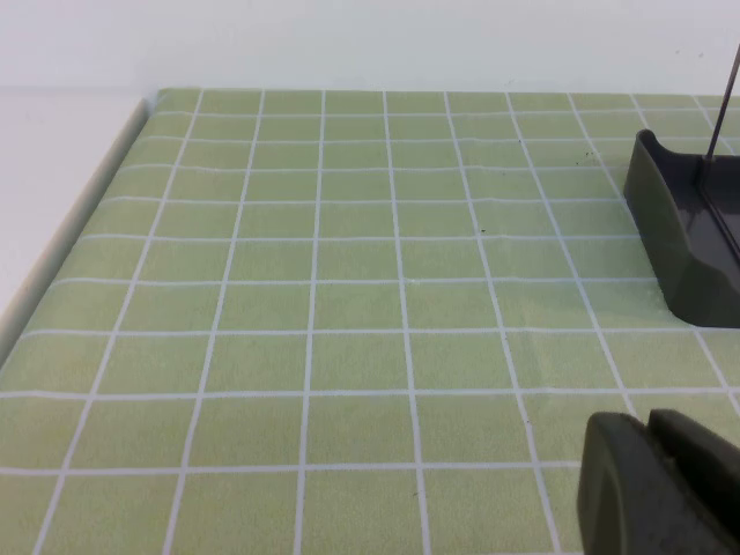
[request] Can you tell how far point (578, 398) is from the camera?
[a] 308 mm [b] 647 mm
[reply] [a]
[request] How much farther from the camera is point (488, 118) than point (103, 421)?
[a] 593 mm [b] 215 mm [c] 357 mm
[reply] [b]
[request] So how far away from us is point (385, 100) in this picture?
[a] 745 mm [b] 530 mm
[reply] [b]
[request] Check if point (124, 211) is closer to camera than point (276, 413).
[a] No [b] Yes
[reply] [a]
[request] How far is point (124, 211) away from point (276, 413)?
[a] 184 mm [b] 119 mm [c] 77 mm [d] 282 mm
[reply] [a]
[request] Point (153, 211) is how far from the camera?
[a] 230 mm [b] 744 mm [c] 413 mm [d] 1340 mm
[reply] [c]
